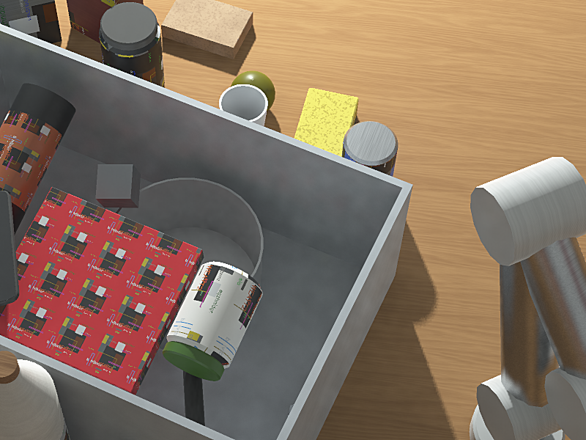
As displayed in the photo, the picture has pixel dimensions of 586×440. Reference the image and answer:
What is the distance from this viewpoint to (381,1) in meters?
2.008

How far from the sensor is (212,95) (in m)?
1.897

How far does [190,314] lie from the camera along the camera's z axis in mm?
1456

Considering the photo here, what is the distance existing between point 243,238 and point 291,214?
73 millimetres

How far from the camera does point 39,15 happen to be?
188.3 cm

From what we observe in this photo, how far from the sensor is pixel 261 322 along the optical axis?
5.551ft

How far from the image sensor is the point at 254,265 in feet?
5.665

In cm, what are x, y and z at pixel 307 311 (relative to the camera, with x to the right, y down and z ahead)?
(1.9, 12.1, 170.3)

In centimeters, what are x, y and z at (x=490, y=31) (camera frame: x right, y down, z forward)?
(30.6, -29.2, 198.3)

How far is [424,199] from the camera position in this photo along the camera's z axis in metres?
1.810

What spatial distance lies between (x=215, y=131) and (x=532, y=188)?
0.481 meters

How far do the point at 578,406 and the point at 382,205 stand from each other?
368 millimetres

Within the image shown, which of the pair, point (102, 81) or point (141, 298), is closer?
point (141, 298)

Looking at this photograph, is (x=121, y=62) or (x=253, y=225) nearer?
(x=253, y=225)

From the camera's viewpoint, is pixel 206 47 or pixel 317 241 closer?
pixel 317 241

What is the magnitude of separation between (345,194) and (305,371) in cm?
23.6

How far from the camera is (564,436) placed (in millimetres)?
1586
